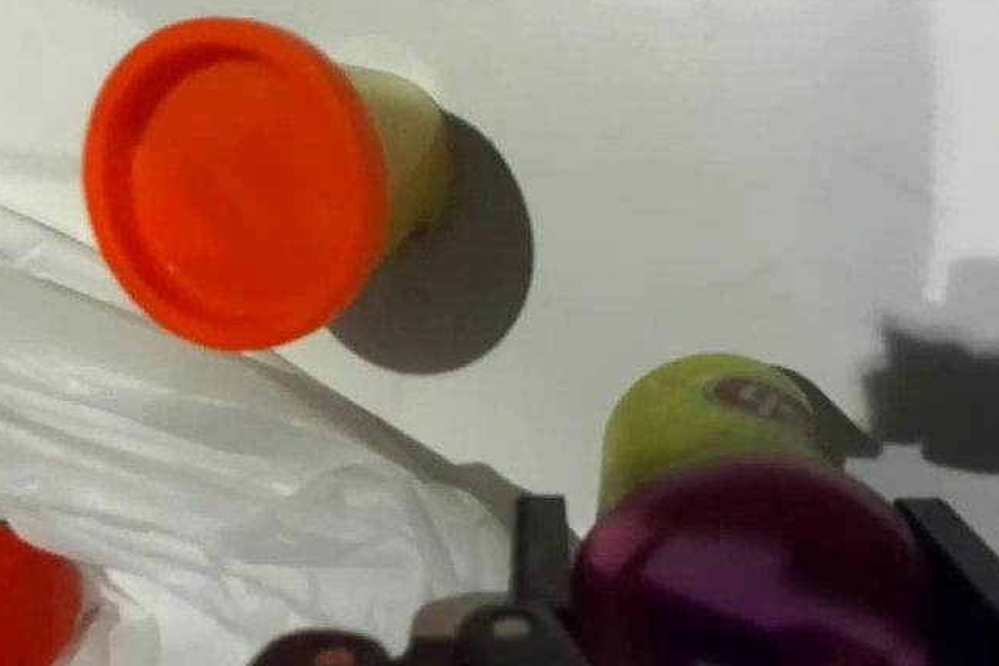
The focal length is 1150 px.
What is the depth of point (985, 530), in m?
0.210
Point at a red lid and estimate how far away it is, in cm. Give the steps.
Pixel: (237, 157)
Edge pixels: (236, 21), (236, 350)
Size in pixels = 350 - 21 = 329 px
True size ≈ 5.0 cm
Distance = focal length × true size / size in pixels = 1150 × 5.0 / 329 = 17.5 cm
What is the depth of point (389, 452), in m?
0.238
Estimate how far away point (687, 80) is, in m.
0.206
